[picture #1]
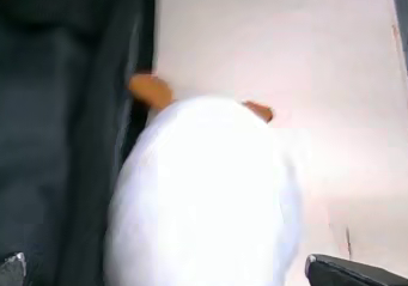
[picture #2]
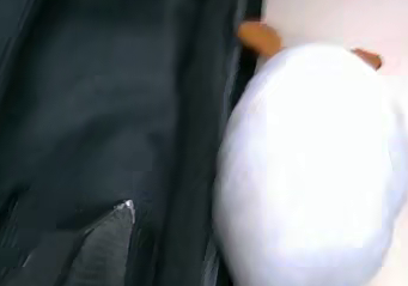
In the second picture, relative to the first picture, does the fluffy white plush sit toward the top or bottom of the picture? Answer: Top.
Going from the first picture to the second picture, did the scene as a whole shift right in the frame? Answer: Yes.
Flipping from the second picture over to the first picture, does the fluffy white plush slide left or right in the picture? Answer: Left.
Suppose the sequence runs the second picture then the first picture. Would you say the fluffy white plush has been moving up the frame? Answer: No.
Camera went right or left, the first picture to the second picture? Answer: Left.
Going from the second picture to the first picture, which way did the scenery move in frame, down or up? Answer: Down.
